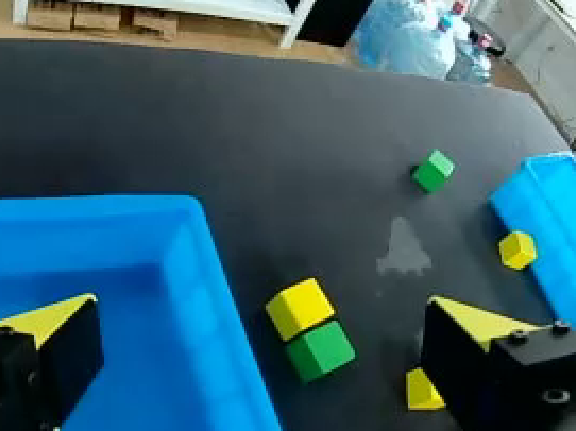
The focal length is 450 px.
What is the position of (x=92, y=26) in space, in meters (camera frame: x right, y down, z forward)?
(-0.703, -0.661, 1.389)

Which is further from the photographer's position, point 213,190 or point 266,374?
point 213,190

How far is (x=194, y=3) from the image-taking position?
1.487 metres

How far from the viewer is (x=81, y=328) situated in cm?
10.6

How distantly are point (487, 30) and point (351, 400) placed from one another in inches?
88.79

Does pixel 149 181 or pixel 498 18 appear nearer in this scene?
pixel 149 181

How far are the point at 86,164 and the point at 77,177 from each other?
1.5 centimetres

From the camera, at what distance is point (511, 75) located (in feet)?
9.286

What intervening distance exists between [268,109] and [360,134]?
0.109m

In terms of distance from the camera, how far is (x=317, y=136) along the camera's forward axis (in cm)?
44.6

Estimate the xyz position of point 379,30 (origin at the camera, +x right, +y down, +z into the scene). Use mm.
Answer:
(422, -817, 1859)

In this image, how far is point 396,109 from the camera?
54.4 centimetres

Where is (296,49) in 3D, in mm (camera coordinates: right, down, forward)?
(42, -714, 1842)

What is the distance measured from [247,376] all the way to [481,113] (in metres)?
0.601

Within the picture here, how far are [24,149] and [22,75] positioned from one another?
81 millimetres

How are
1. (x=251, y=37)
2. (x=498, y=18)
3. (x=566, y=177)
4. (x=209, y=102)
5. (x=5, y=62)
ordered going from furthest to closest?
(x=498, y=18), (x=251, y=37), (x=566, y=177), (x=209, y=102), (x=5, y=62)

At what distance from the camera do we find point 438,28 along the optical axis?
1664mm

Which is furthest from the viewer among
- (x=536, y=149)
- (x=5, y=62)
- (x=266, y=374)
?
(x=536, y=149)

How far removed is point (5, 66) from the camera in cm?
31.5

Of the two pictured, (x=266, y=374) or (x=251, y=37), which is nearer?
(x=266, y=374)

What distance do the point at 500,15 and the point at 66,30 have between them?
287.4 cm

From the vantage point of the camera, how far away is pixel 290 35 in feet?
5.852

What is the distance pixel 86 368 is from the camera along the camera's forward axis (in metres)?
0.107
